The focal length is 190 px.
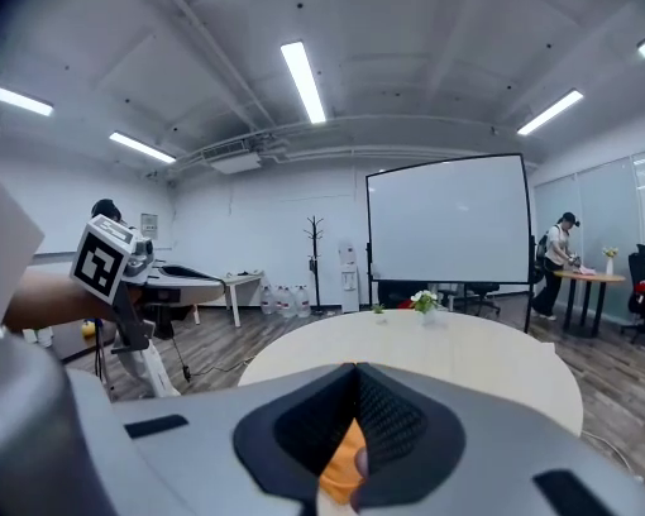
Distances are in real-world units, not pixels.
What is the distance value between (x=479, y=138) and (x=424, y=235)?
3443mm

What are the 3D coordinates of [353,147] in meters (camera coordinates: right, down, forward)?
(0.443, -1.777, 2.814)

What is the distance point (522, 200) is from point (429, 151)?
2326 millimetres

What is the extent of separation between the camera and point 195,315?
300.1 centimetres

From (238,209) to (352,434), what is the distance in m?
4.21

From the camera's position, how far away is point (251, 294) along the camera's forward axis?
12.276 ft

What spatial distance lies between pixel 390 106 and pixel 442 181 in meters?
2.76

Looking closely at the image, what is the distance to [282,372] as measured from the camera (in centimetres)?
48.8

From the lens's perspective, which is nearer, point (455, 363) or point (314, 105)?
point (455, 363)

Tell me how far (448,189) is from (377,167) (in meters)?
2.51

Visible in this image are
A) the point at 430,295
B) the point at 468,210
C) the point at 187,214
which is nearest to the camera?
the point at 430,295

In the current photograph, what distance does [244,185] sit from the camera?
383.5 centimetres

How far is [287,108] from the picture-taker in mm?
2812

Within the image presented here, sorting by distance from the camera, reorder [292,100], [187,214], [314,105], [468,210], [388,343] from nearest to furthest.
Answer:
[388,343]
[468,210]
[314,105]
[292,100]
[187,214]

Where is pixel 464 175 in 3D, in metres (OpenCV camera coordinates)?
(0.927, -0.583, 1.015)

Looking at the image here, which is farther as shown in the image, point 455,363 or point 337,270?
point 337,270

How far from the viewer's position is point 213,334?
2.55 metres

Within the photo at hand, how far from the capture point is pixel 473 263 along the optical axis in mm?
1022

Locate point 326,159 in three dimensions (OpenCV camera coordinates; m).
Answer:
(0.042, -1.879, 3.487)

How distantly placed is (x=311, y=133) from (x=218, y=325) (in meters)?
3.64

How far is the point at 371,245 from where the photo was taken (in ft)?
4.92

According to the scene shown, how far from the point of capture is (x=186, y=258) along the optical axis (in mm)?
4072

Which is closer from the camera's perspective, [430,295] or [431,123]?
[430,295]
